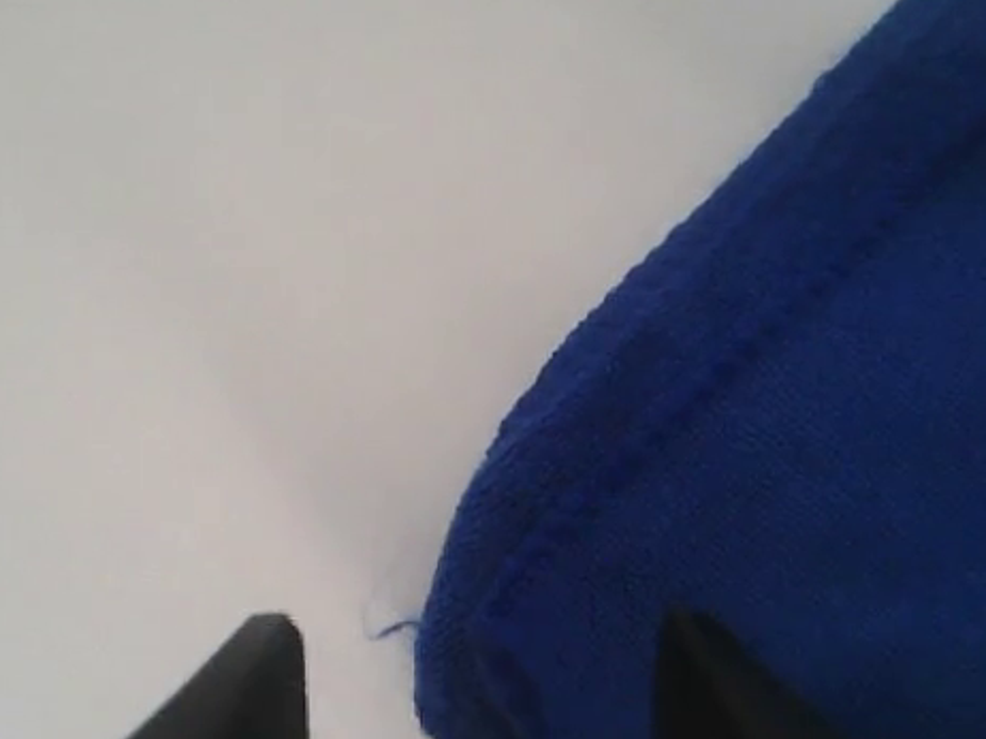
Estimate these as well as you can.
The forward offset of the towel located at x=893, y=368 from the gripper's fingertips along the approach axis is 0.050 metres.
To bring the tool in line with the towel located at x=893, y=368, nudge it right.
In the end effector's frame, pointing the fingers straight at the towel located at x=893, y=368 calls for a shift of 0.063 metres right and 0.022 metres up.
